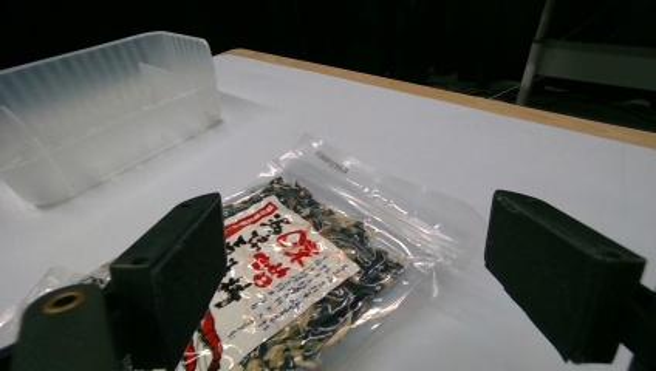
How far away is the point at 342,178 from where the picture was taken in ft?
0.99

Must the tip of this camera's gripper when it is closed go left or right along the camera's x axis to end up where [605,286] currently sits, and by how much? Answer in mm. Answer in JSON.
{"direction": "right", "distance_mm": 43}

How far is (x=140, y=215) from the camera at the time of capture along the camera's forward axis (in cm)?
28.8

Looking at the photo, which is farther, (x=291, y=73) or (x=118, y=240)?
(x=291, y=73)

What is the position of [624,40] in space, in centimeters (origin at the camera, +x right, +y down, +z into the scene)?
(130.2, -63.4, 146.7)

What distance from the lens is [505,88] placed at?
6.385 feet

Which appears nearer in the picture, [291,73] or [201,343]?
[201,343]

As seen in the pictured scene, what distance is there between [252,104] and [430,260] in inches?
12.64

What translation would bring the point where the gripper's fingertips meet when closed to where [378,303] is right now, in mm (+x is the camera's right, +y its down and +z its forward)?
(20, 61, 78)

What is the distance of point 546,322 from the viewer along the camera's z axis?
0.07 meters

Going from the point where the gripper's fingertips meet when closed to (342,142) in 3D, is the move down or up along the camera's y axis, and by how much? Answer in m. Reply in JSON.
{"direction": "up", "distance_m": 0.051}

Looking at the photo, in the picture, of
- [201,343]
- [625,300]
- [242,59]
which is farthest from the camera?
[242,59]

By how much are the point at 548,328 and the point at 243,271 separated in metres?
0.17

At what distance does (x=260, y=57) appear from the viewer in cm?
65.5

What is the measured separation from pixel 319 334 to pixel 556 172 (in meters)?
0.25

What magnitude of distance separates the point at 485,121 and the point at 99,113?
1.508 ft

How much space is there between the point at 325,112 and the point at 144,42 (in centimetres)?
25.1

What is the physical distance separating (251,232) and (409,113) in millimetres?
249

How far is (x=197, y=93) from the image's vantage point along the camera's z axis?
1.209 feet

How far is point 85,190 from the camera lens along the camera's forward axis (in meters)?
0.32

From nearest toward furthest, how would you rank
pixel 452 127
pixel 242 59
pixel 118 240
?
1. pixel 118 240
2. pixel 452 127
3. pixel 242 59

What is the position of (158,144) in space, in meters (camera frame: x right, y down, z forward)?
(-0.182, -0.044, 0.360)

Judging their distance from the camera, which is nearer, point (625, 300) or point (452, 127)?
point (625, 300)

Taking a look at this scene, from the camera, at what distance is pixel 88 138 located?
0.30m

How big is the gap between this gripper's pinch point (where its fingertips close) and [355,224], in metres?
0.12

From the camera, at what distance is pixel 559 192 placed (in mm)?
266

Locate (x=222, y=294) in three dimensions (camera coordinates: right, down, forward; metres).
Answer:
(-0.061, 0.063, 0.194)
